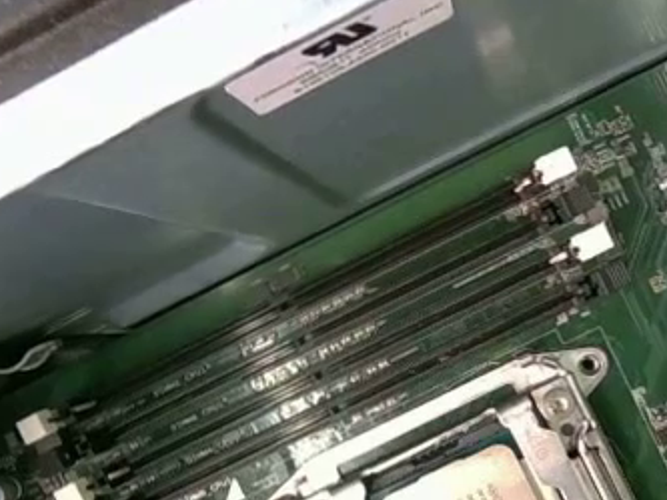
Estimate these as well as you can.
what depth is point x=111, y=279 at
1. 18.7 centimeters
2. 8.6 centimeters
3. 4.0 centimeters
1.
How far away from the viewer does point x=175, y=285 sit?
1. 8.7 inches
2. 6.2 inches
1.
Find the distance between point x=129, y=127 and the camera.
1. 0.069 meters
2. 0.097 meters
1.
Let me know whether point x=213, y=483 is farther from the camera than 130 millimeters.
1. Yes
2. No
1.
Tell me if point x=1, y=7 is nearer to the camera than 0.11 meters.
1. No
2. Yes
2.
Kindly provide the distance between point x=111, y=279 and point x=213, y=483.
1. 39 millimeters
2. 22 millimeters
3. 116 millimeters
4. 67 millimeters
4.
